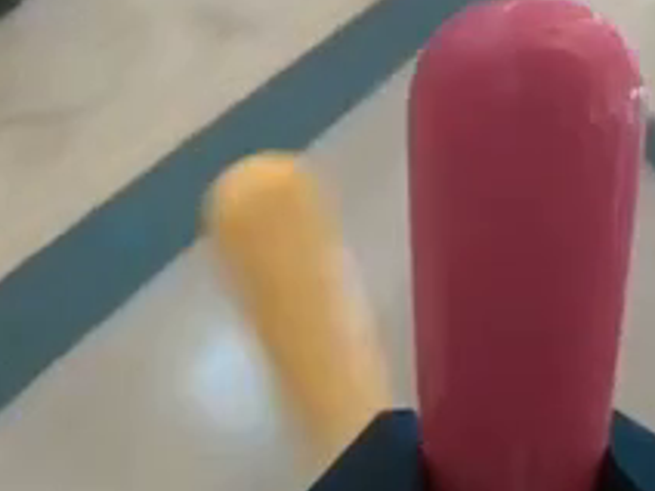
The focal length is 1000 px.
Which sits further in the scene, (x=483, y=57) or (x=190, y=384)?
(x=190, y=384)

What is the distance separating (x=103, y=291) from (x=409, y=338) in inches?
3.46

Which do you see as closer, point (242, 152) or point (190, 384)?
point (190, 384)

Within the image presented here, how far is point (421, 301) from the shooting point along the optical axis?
0.275ft

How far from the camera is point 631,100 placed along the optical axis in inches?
2.96

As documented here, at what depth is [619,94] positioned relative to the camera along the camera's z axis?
0.074m

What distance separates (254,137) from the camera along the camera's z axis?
1.014ft

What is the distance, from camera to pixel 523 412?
0.270 feet

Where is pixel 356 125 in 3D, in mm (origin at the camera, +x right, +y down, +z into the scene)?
(10, -39, 330)

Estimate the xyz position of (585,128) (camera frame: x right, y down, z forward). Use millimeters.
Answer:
(19, -9, 73)

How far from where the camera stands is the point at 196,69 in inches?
12.43

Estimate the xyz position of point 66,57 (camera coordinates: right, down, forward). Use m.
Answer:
(-0.075, -0.055, 0.298)

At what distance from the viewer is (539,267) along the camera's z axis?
7.7 centimetres

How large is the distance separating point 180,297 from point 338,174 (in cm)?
7.3

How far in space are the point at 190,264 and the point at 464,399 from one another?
0.197m

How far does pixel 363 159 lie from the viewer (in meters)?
0.322

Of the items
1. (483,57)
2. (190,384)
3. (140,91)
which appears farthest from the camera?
(140,91)

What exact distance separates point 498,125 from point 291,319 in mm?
80

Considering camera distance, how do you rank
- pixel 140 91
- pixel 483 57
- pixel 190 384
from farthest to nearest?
pixel 140 91
pixel 190 384
pixel 483 57

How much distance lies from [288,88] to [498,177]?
10.11 inches

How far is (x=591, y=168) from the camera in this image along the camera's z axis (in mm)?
75
